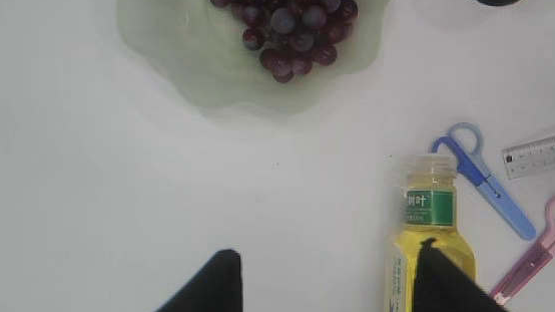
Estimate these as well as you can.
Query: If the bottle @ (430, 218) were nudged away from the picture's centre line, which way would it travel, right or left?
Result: Right.
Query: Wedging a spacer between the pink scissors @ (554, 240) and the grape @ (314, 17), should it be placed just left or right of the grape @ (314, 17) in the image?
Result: Right.
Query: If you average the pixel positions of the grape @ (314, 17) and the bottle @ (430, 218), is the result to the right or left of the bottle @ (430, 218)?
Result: Left.
